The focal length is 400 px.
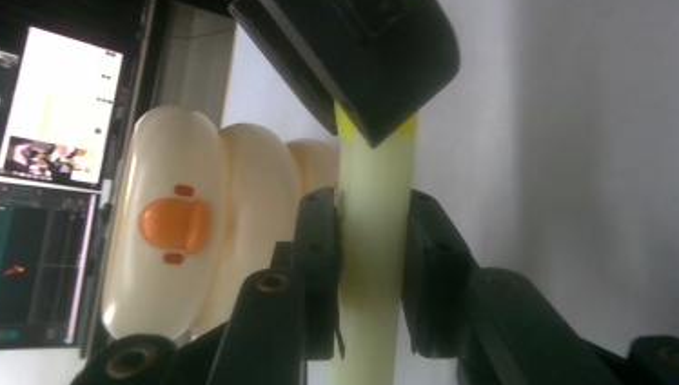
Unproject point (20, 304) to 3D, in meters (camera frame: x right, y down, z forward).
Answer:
(-1.313, 0.461, 1.565)

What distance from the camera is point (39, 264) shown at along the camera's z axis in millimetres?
1606

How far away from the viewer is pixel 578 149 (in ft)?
0.351

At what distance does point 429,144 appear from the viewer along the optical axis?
0.156 m

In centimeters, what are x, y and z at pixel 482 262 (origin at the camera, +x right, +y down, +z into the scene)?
(4.5, 2.2, 12.6)

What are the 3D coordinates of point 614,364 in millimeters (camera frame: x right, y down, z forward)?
(43, 27, 62)

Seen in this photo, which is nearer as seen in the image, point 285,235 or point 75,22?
point 285,235

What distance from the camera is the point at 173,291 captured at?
0.134m

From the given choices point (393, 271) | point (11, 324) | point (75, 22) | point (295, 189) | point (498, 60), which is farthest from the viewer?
point (75, 22)

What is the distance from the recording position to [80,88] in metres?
1.749

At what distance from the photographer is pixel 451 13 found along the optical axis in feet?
0.515

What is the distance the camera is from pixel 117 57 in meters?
1.839

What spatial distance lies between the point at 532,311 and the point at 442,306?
0.018 m

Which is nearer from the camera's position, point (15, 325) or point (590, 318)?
point (590, 318)

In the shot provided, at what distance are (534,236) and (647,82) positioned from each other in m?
0.046

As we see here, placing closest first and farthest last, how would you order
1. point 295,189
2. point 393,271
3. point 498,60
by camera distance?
1. point 393,271
2. point 498,60
3. point 295,189

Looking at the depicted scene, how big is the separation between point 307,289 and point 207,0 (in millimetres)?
1491

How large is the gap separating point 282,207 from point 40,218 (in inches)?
76.28

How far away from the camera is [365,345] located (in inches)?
3.55

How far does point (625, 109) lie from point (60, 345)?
208.3 centimetres

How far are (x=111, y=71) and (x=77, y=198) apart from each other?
0.614m

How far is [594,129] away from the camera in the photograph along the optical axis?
0.104 meters

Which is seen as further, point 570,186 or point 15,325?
point 15,325
